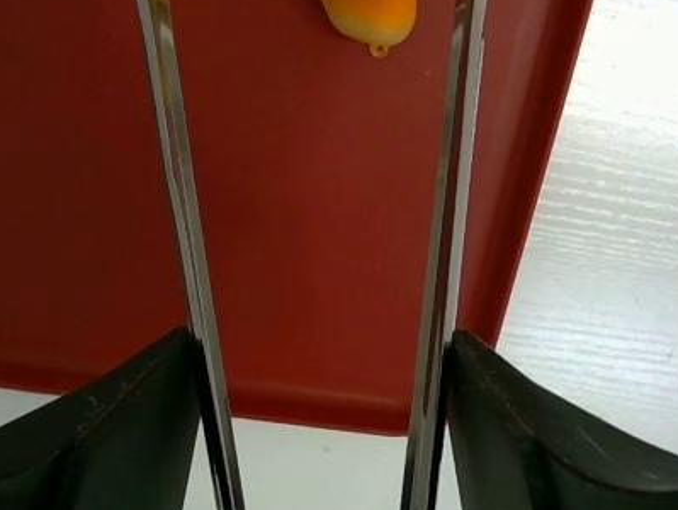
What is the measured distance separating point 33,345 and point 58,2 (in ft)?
0.41

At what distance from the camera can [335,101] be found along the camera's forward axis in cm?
23.0

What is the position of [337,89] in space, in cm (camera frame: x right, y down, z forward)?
(0.0, -5.7, 22.9)

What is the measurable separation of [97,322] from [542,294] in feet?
0.56

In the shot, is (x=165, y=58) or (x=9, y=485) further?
(x=165, y=58)

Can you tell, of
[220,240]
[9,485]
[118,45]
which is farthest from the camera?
[220,240]

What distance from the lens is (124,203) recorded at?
9.44 inches

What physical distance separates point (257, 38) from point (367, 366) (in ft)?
0.43

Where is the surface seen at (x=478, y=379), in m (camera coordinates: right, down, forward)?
(0.024, 0.021, 0.112)

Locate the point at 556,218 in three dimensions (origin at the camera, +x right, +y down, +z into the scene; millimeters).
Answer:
(82, -14, 248)

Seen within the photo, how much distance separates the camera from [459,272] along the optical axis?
0.25 metres

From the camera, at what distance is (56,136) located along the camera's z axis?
23.1 centimetres

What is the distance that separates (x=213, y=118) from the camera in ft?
0.76

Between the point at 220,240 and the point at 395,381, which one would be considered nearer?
the point at 220,240

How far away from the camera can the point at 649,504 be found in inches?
1.89

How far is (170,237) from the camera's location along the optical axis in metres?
0.24

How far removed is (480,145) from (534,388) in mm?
148

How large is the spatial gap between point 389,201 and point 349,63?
0.166 feet

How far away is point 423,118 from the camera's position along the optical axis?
0.768 ft

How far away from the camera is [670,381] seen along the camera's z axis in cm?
27.5

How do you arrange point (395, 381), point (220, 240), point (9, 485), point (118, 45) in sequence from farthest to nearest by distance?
point (395, 381) > point (220, 240) > point (118, 45) > point (9, 485)

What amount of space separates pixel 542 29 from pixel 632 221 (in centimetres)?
8.1
